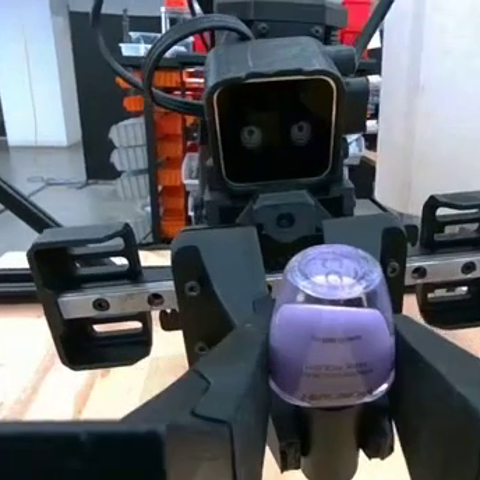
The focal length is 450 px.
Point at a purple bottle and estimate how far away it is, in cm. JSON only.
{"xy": [331, 335], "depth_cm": 8.4}
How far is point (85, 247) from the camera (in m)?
0.17
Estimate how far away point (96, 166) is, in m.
3.64
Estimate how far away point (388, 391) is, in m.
0.09
